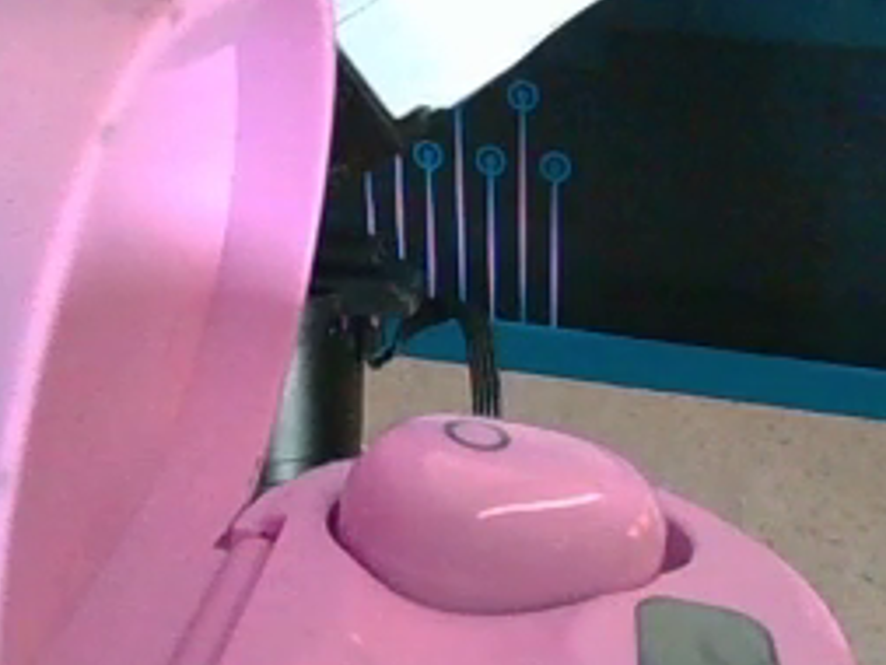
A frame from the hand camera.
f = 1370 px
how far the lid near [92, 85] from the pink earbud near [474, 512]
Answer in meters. approx 0.040m
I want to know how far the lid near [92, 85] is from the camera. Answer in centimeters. 4.8cm, roughly.
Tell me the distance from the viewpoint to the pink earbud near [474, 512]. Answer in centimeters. The camera is 8.0cm from the pink earbud near [474, 512].
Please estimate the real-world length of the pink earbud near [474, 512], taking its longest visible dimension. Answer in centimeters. It's about 2.0cm long.
